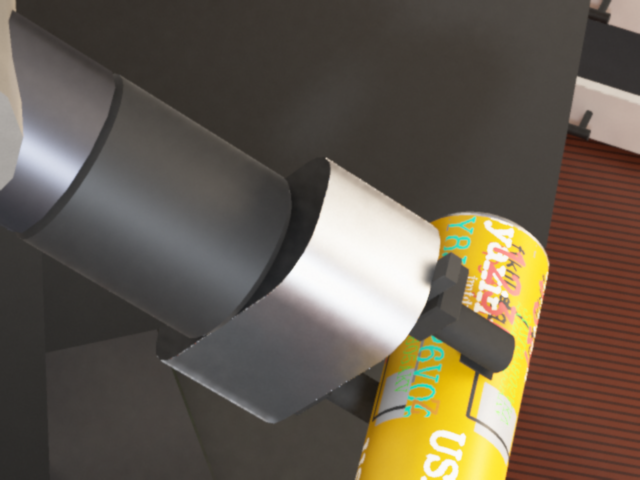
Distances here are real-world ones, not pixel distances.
Please give distance of the spot at pixel column 37, row 405 from the spot at pixel column 296, row 59. A rough figure will do. Write numbers in words.
Answer:
Twenty-two centimetres
Tell me the distance from the camera to the spot at pixel column 525, row 40. A rough figure will do. Write numbers in words.
Answer:
One hundred seventeen centimetres
How far into the scene is the spot at pixel column 279, row 441, counting from the camera? A rough figure will do. Write numbers in words.
Answer:
One hundred thirty centimetres
What's the depth of the spot at pixel column 621, row 187 in this frame? A rough figure will do. Write numbers in words.
Answer:
Two hundred fifty-two centimetres
Guess how far the spot at pixel column 125, row 320 is from the lens. A rough figure will do. Write numbers in words.
Answer:
One hundred twenty-two centimetres
Tell me the distance from the camera to the spot at pixel column 296, row 59. A rough figure will do. Write numbers in words.
Answer:
One hundred thirteen centimetres
